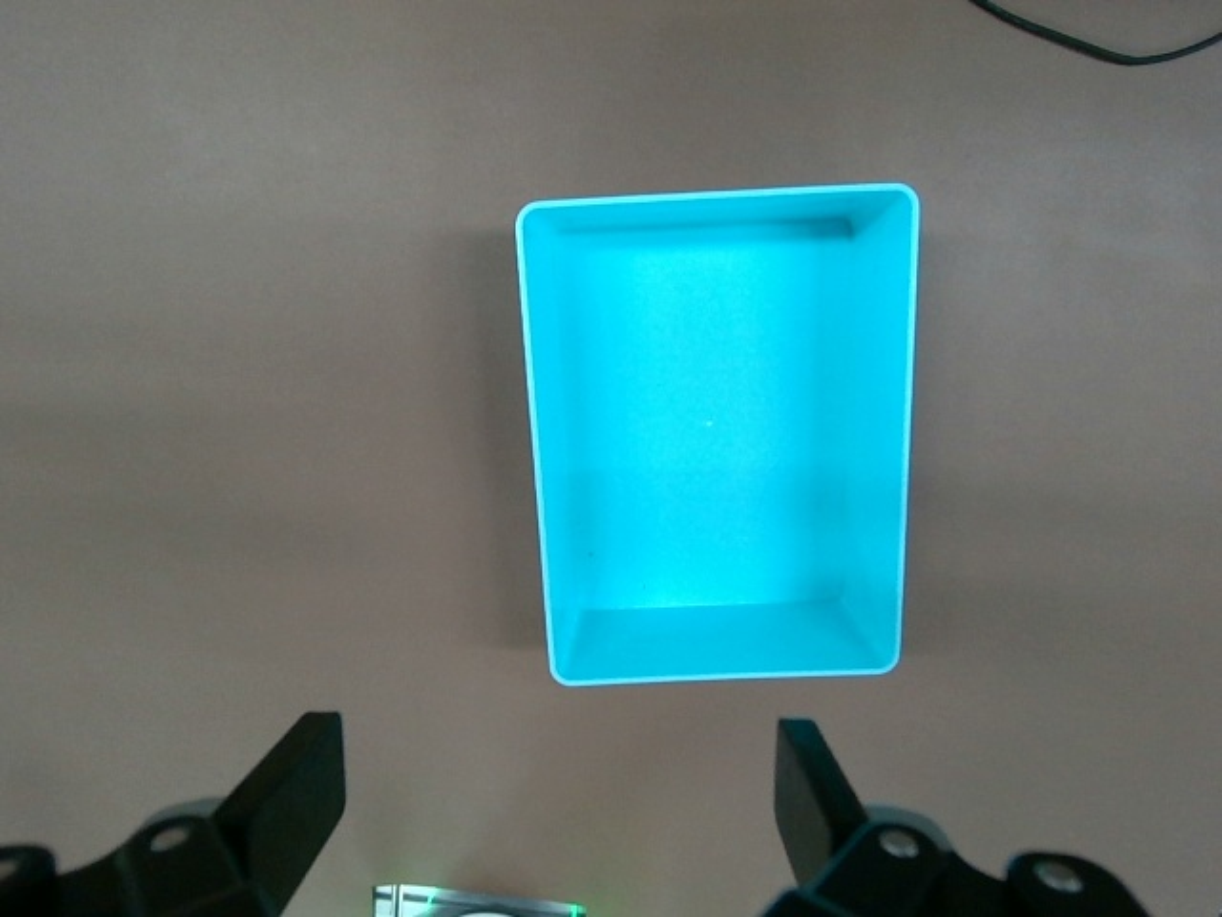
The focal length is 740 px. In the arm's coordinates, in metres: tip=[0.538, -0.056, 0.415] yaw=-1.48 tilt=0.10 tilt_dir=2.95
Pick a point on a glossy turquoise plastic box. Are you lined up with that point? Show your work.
Glossy turquoise plastic box: pixel (718, 339)
Where the gripper would land: (611, 424)
Gap right in the picture ≈ 0.081 m
Gap up in the picture ≈ 0.064 m
Picture right, in the arm's axes = (cos(yaw), sin(yaw)) = (cos(-1.48), sin(-1.48)) = (0.091, -0.996)
Picture up, in the arm's axes = (-sin(yaw), cos(yaw)) = (0.996, 0.091)
Move = gap right × picture right + gap up × picture up = 0.081 × (0.091, -0.996) + 0.064 × (0.996, 0.091) = (0.071, -0.075) m
New position = tip + move = (0.538, -0.056) + (0.071, -0.075) = (0.609, -0.131) m
Length of the move = √(0.071² + (-0.075)²) = 0.103 m
Lined up (within 0.02 m)? 0.103 ≥ 0.02, so no
